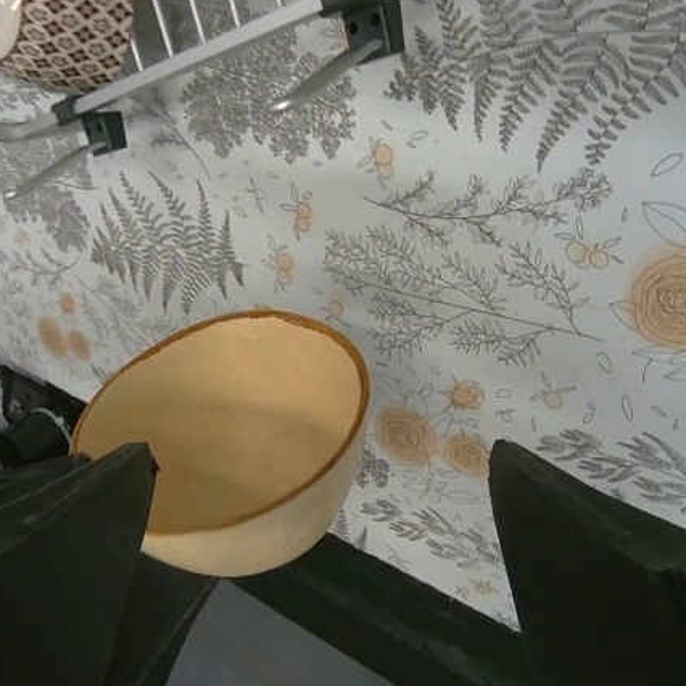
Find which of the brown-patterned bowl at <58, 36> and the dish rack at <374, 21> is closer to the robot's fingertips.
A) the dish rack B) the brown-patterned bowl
A
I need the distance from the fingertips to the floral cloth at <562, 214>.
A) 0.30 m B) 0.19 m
B
